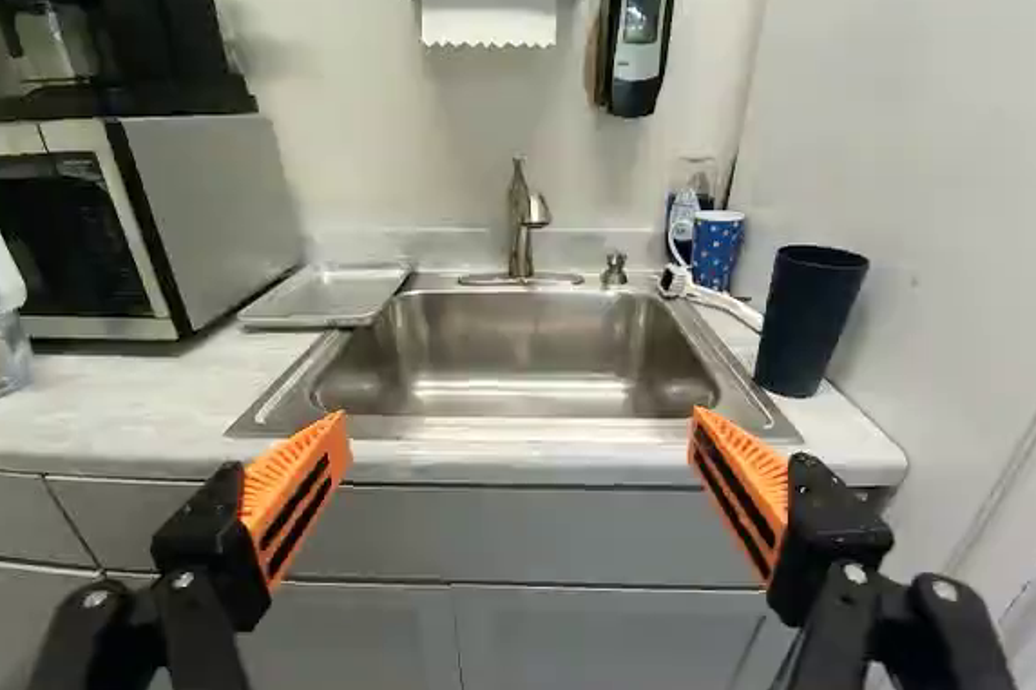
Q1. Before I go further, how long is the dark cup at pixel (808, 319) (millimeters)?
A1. around 185mm

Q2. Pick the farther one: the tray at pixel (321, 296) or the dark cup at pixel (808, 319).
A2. the tray

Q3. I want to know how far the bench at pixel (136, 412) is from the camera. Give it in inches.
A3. around 20.4in

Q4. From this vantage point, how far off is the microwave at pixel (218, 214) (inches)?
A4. around 26.9in

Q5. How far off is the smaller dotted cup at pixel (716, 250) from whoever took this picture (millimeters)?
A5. around 788mm

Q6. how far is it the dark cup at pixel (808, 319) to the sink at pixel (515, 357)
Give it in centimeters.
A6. around 53.7cm

